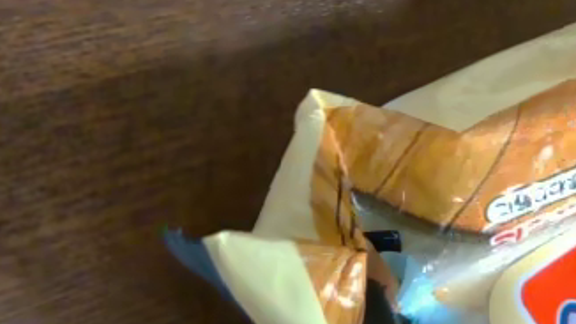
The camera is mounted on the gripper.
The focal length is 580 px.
Input: What depth does the camera see the snack bag seen at <356, 174> at?
Output: Estimated at 8.8 cm.
Input: In terms of depth, which comes first from the camera: the point at <280, 278> or the point at <140, 94>?
Output: the point at <280, 278>
Input: From the camera, how far is the point at <504, 162>?
Output: That's 8.7 cm.
Input: Depth reading at the point at <405, 115>?
Output: Around 8.7 cm.
Input: At what distance from the camera does the point at <60, 45> appear?
Output: Approximately 9.2 cm.
Input: What's the range from the camera to the point at <432, 87>?
Output: About 9.3 cm from the camera.
